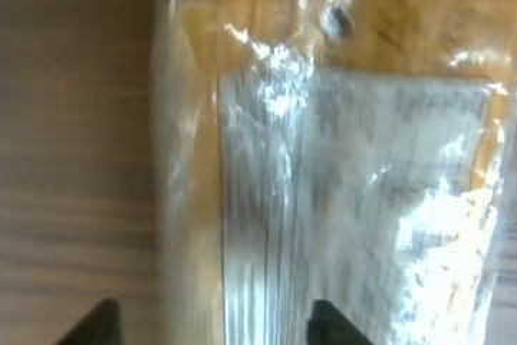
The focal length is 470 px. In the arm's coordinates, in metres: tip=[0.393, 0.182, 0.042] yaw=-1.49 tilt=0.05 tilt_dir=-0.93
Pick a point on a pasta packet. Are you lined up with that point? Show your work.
Pasta packet: at (345, 184)
Where the gripper would land: (207, 225)
Gap right in the picture ≈ 0.036 m
Gap up in the picture ≈ 0.013 m
Picture right, in the arm's axes = (cos(yaw), sin(yaw)) = (cos(-1.49), sin(-1.49)) = (0.081, -0.997)
Picture up, in the arm's axes = (-sin(yaw), cos(yaw)) = (0.997, 0.081)
Move = gap right · picture right + gap up · picture up = 0.036 · (0.081, -0.997) + 0.013 · (0.997, 0.081) = (0.016, -0.035) m
New position = tip + move = (0.393, 0.182) + (0.016, -0.035) = (0.409, 0.147) m
Length of the move = √(0.016² + (-0.035)²) = 0.038 m
Lined up (within 0.02 m)? 0.038 ≥ 0.02, so no
